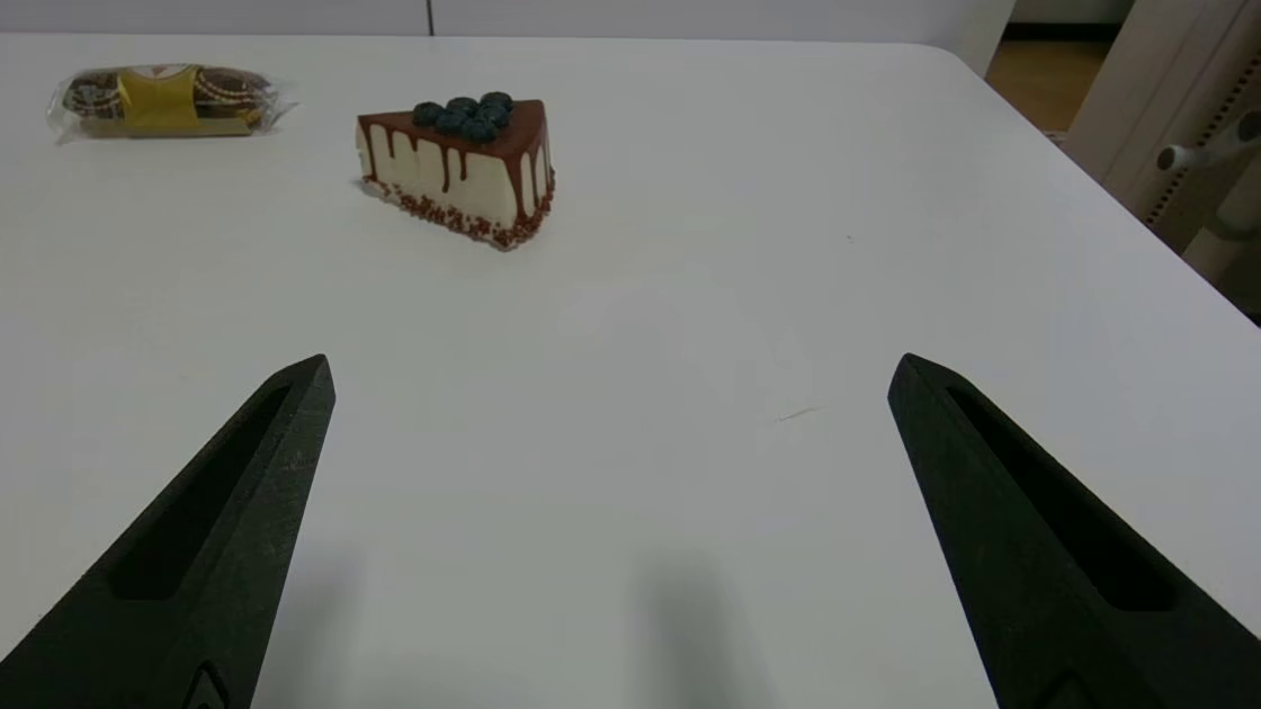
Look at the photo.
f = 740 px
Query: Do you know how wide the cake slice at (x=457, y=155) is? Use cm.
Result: 5.7 cm
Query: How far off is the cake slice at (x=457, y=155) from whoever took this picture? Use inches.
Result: 12.6 in
